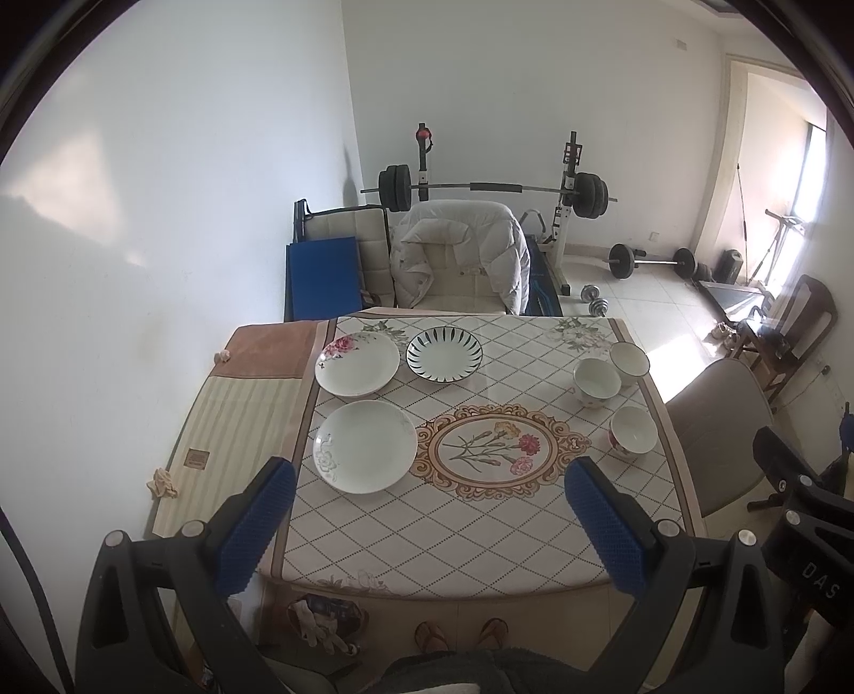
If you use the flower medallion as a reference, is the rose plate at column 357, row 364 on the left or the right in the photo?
left
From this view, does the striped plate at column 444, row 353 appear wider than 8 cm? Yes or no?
yes
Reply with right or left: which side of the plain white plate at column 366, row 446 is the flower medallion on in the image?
right
